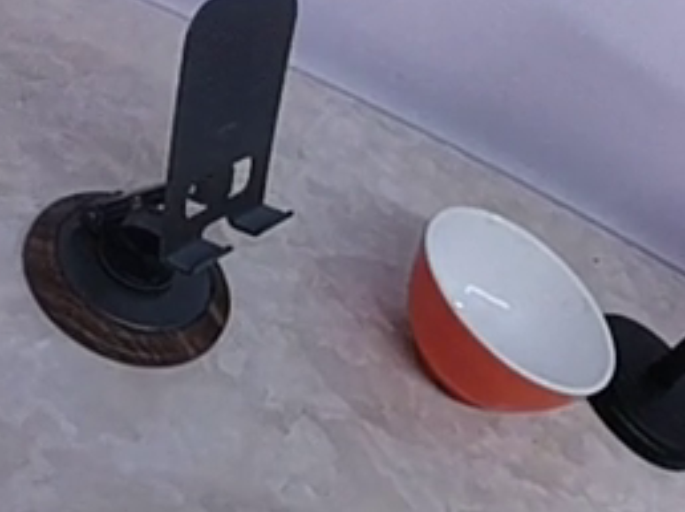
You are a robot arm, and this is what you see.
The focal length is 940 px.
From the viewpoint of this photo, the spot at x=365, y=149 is 0.587 m away.
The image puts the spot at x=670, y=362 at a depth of 0.543 m.
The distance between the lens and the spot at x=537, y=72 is 0.658 m.
